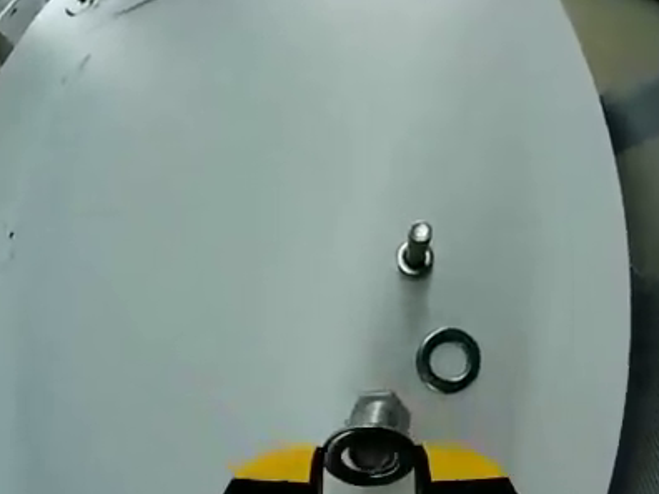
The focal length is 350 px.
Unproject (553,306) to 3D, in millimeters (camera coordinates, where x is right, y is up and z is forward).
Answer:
(132, -32, 176)

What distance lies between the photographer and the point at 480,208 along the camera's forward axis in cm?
19.9

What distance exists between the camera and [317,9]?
273 mm

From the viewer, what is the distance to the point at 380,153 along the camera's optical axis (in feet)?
0.721

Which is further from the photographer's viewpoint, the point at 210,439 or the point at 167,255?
the point at 167,255

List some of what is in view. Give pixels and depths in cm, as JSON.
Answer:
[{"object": "threaded stud", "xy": [375, 433], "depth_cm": 11.1}, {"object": "dark metal washer", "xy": [448, 360], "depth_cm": 18.0}]

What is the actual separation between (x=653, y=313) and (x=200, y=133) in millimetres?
361

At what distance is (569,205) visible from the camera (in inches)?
7.42

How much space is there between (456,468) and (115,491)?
280 mm

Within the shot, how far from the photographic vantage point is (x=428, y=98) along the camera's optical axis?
225 millimetres

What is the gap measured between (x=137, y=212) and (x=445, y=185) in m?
0.226

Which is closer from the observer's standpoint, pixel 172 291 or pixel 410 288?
pixel 410 288

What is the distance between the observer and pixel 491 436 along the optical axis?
164mm

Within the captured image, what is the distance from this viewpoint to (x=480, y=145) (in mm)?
210

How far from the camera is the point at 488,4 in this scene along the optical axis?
24.6cm

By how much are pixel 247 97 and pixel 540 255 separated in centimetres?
23.7

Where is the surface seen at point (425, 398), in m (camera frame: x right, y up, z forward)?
(0.053, -0.084, 0.177)
